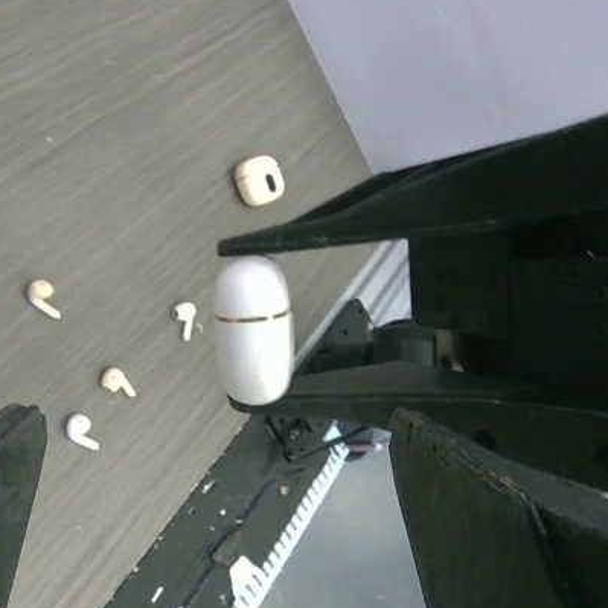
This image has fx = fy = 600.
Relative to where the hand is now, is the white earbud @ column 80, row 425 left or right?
Left
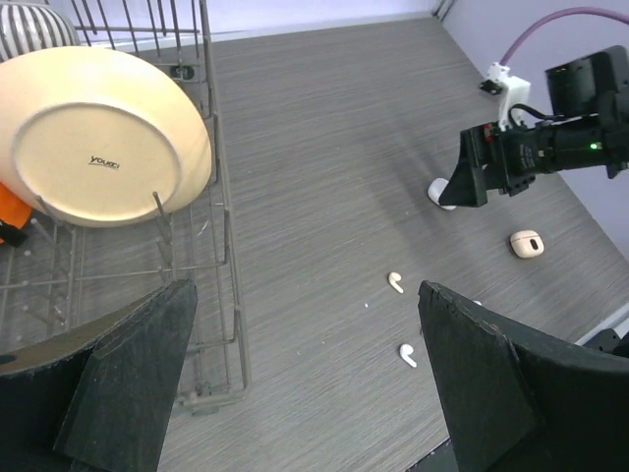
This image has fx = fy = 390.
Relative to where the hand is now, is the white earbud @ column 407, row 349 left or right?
Right
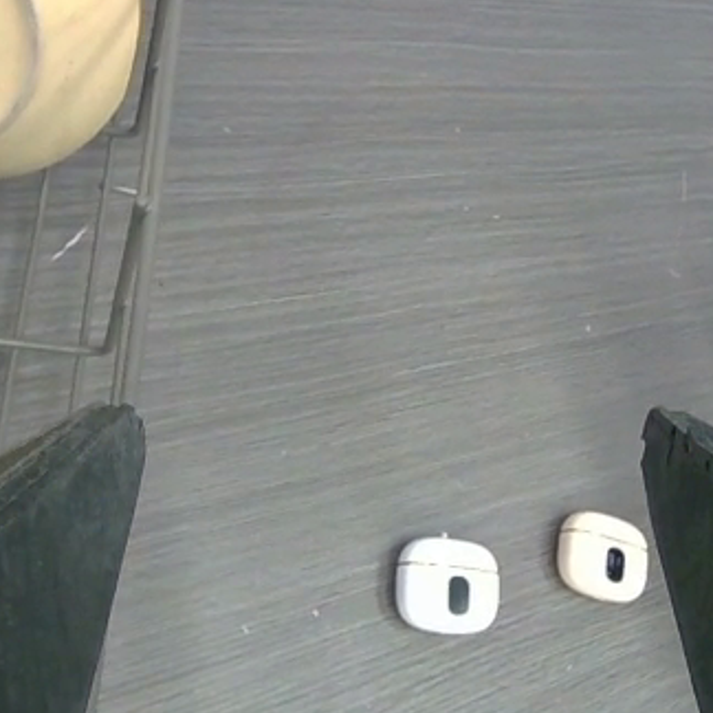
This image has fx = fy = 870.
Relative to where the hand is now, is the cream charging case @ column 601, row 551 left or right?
Right
